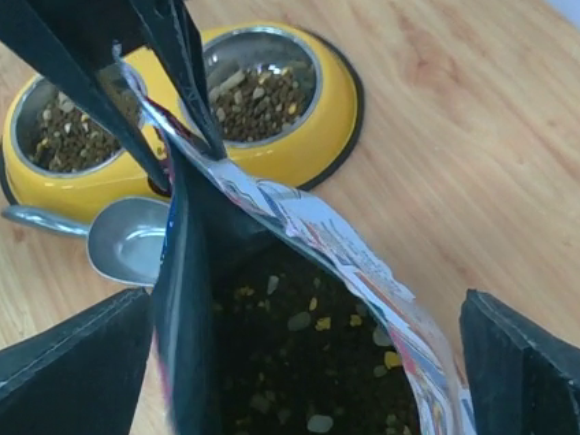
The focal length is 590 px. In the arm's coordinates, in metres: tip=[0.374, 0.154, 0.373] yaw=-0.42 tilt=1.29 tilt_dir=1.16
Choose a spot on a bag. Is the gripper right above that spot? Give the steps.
Bag: at (318, 389)
Spot straight below the gripper: (336, 416)
Offset right in the image: about -0.012 m
Offset up in the image: about 0.018 m
Image right, in the arm's axes = (cos(yaw), sin(yaw)) = (cos(-0.42), sin(-0.42)) = (0.913, -0.408)
Image up, in the arm's axes = (-sin(yaw), cos(yaw)) = (0.408, 0.913)
Move = offset right * image right + offset up * image up = -0.012 * (0.913, -0.408) + 0.018 * (0.408, 0.913) = (-0.004, 0.021) m
New position = tip + move = (0.374, 0.154) + (-0.004, 0.021) = (0.370, 0.175) m
Distance to move = sqrt((-0.004)^2 + 0.021^2) = 0.021 m
Lined up (within 0.02 m)? 0.021 >= 0.02, so no
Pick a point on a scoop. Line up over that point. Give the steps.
Scoop: at (125, 231)
Spot straight below the gripper: (336, 416)
Offset right in the image: about -0.200 m
Offset up in the image: about 0.180 m
Image right, in the arm's axes = (cos(yaw), sin(yaw)) = (cos(-0.42), sin(-0.42)) = (0.913, -0.408)
Image up, in the arm's axes = (-sin(yaw), cos(yaw)) = (0.408, 0.913)
Move = offset right * image right + offset up * image up = -0.200 * (0.913, -0.408) + 0.180 * (0.408, 0.913) = (-0.109, 0.246) m
New position = tip + move = (0.374, 0.154) + (-0.109, 0.246) = (0.265, 0.400) m
Distance to move = sqrt((-0.109)^2 + 0.246^2) = 0.269 m
Already lined up (within 0.02 m)? 0.269 >= 0.02, so no
